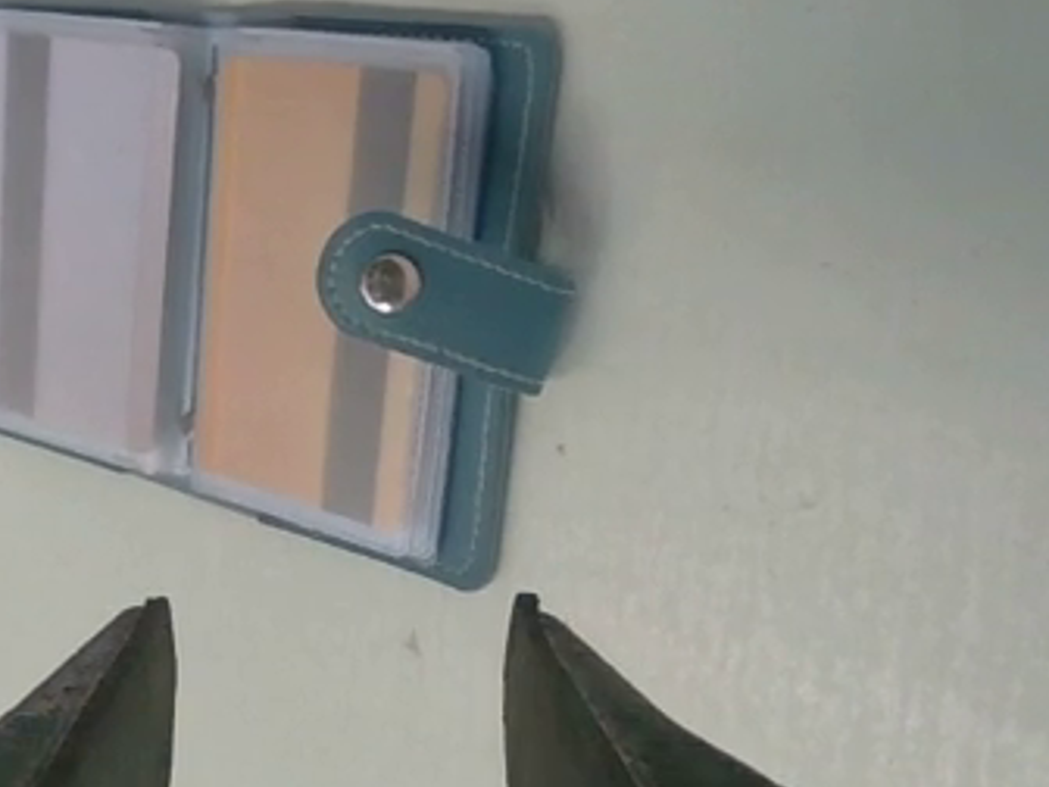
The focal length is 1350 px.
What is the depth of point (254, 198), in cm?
26.7
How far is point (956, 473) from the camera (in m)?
0.205
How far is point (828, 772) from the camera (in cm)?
22.5
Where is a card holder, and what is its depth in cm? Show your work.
Location: (266, 313)
Edges: (257, 512), (275, 16)
Size in pixels = sqrt((275 - 257)^2 + (512 - 16)^2) = 496 px
Real size: about 9.8 cm
Depth = focal length * real size / size in pixels = 1350 * 9.8 / 496 = 26.7 cm
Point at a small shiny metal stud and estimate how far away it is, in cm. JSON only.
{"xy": [388, 285], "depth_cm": 22.5}
